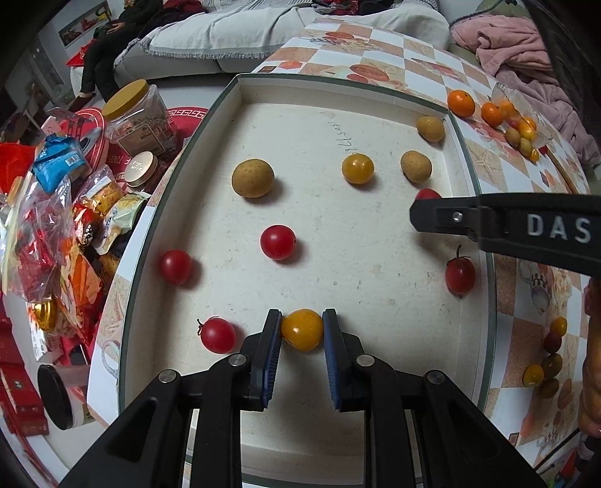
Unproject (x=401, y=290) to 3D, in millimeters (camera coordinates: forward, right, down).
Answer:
(135, 62, 21)

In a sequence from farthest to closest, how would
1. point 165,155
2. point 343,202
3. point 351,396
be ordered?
point 165,155
point 343,202
point 351,396

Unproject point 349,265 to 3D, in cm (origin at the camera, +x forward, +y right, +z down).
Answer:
(14.0, 2.8, 0.5)

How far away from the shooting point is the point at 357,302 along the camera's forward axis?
0.13 metres

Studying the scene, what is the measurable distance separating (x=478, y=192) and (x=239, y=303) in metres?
0.18

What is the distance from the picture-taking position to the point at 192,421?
0.360 ft

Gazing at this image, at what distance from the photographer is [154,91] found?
0.973ft

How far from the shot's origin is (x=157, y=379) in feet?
0.19

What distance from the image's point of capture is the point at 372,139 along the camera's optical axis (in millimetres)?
175

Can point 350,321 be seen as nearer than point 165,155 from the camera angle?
Yes

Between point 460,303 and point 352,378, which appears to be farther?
point 460,303

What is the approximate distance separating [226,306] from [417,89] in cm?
32.9

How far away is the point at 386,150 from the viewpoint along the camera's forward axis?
0.17 meters

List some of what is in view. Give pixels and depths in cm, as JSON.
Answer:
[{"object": "jar", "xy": [139, 116], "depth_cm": 28.2}, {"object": "shallow white tray", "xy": [240, 90], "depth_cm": 17.6}, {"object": "yellow cherry tomato", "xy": [302, 329], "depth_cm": 10.9}]

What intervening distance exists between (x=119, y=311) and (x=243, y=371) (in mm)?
133

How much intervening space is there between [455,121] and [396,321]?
18.6 cm

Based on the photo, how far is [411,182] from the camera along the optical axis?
16.2 centimetres

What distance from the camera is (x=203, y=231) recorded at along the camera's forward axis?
147 millimetres
